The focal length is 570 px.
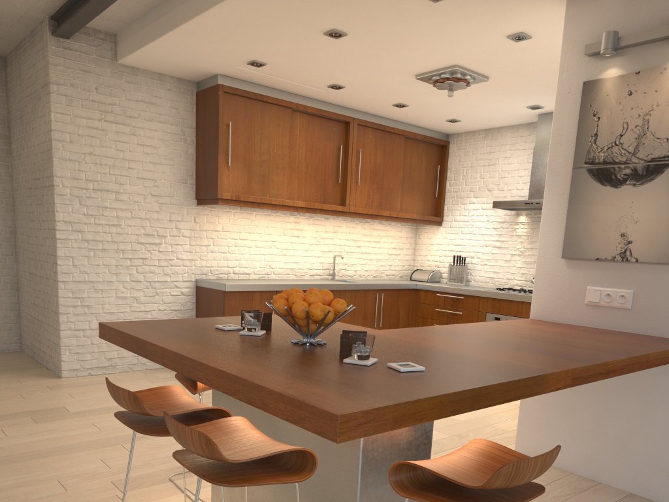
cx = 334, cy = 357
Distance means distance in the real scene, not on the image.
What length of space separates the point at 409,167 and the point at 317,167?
1.47 metres

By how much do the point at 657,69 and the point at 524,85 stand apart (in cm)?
231

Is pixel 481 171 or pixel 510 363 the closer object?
pixel 510 363

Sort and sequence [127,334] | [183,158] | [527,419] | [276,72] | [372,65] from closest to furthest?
[127,334], [527,419], [372,65], [276,72], [183,158]

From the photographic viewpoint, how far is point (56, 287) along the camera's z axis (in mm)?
5084

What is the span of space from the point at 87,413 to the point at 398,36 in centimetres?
356

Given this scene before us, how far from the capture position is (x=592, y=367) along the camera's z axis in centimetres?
218

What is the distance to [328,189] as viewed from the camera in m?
6.32

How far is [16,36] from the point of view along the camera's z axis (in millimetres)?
5170

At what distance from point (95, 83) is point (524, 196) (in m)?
4.63

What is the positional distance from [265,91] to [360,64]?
3.98 feet

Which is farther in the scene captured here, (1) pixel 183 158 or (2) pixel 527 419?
(1) pixel 183 158

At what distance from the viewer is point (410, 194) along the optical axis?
716 centimetres

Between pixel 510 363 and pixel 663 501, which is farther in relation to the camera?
pixel 663 501

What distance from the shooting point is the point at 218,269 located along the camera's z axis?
6041mm

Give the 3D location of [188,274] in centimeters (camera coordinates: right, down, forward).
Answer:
(-149, -84, 583)

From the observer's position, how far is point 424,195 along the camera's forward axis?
7.34 metres

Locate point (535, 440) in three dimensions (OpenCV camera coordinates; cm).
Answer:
(132, 54, 374)

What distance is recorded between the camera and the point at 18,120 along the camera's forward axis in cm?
560

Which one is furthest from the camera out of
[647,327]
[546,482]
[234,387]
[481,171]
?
[481,171]

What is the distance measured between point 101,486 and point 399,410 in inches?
84.7

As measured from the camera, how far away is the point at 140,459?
11.2 ft

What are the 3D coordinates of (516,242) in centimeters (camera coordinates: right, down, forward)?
(216, -136, 675)
